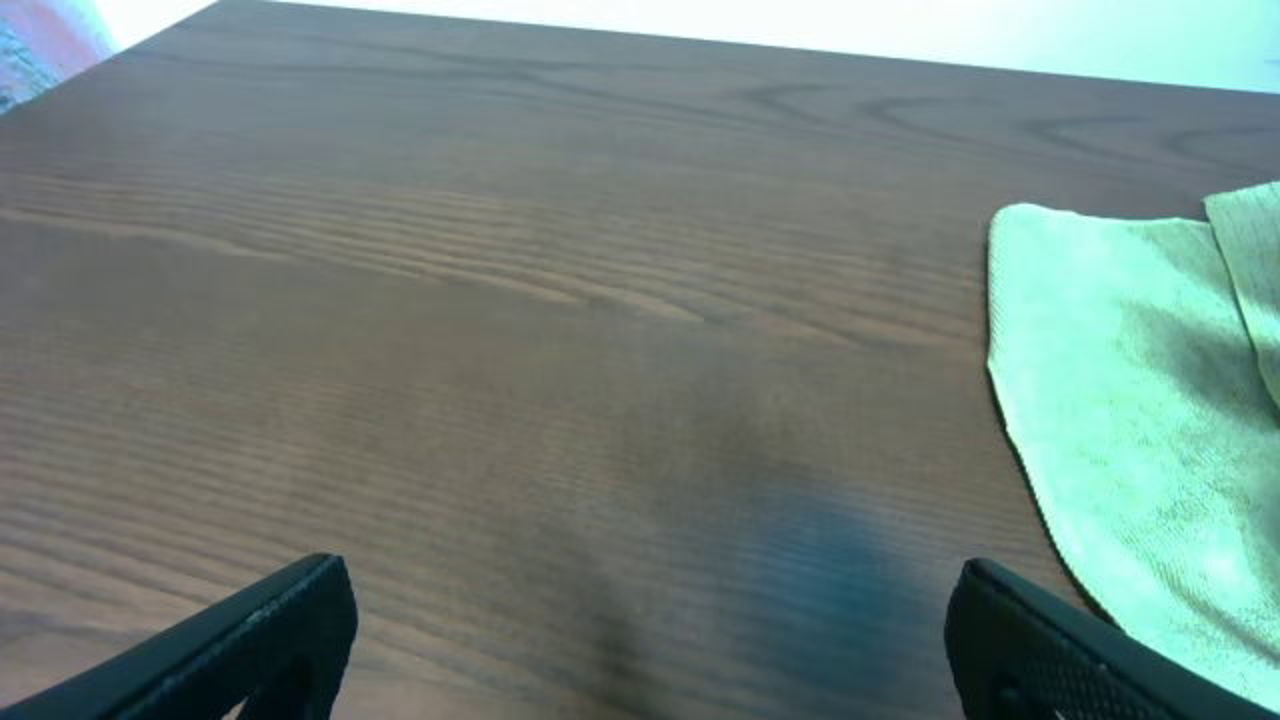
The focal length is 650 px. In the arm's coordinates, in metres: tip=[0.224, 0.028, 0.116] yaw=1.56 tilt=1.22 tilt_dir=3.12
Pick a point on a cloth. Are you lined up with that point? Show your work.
Cloth: at (1135, 303)
Where the gripper would land if lowered straight down: below the image
Offset right in the image ≈ 0.255 m
Offset up in the image ≈ 0.208 m
Image right, in the arm's axes = (cos(yaw), sin(yaw)) = (cos(1.56), sin(1.56)) = (0.011, 1.000)
Image up, in the arm's axes = (-sin(yaw), cos(yaw)) = (-1.000, 0.011)
Move = offset right × image right + offset up × image up = 0.255 × (0.011, 1.000) + 0.208 × (-1.000, 0.011) = (-0.205, 0.257) m
Target = tip + move = (0.224, 0.028) + (-0.205, 0.257) = (0.019, 0.285) m
Distance to move = √((-0.205)² + 0.257²) = 0.329 m
Lined up (within 0.02 m)? 0.329 ≥ 0.02, so no
